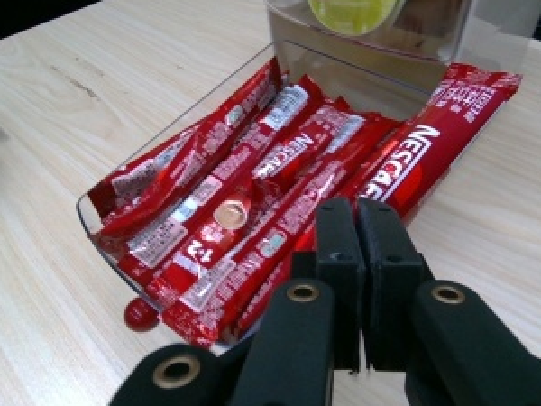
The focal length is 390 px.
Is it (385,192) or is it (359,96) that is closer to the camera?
(385,192)

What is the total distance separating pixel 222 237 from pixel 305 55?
13.0 centimetres

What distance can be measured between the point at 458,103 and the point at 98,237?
0.538 ft

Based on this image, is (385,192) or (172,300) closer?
(385,192)

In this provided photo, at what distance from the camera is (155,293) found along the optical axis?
0.185 m

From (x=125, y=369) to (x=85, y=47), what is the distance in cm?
37.7

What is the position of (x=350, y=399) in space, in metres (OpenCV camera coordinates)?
(0.039, 0.095, 0.186)

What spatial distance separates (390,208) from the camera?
0.098 metres

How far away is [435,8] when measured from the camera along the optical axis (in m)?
0.167

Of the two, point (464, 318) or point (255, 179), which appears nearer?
point (464, 318)

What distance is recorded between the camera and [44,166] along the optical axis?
33.0 centimetres

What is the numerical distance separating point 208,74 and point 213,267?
270mm

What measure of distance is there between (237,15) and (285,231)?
384mm

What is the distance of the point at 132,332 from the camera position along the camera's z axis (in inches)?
8.93

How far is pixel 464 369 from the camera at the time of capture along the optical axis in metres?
0.049

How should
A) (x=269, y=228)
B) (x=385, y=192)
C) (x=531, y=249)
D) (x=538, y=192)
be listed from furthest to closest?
(x=538, y=192)
(x=531, y=249)
(x=269, y=228)
(x=385, y=192)

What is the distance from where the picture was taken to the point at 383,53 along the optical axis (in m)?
0.201

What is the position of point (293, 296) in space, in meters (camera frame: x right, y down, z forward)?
(0.004, 0.017, 0.070)

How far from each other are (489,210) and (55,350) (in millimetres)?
272

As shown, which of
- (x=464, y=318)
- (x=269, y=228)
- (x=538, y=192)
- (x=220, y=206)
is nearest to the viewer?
(x=464, y=318)

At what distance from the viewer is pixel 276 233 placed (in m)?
0.173

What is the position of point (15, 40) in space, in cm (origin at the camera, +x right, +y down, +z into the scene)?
(-29.6, -19.0, 48.9)

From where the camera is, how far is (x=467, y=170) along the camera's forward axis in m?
0.268
